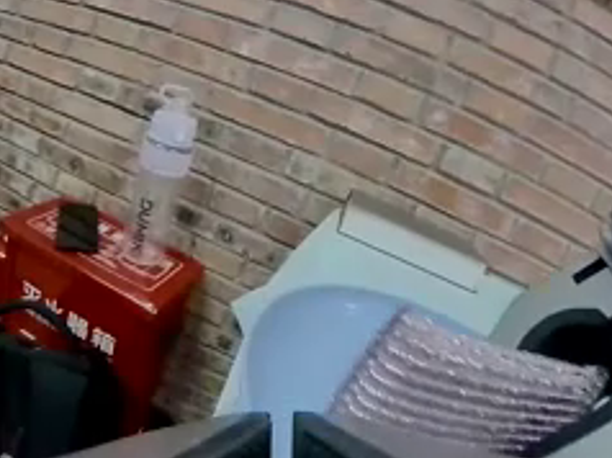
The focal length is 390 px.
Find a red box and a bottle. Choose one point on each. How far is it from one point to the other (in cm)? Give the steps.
Red box: at (124, 307), depth ≈ 60.9 cm
Bottle: at (171, 132), depth ≈ 59.4 cm
Difference in the image plane ≈ 29.5 cm
Depth difference = 60.9 - 59.4 = 1.5 cm
Total distance = √(difference in the image plane² + depth difference²) = √(29.5² + 1.5²) = 29.5 cm
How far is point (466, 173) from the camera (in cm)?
65.4
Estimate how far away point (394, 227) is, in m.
0.529
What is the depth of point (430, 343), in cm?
11.4
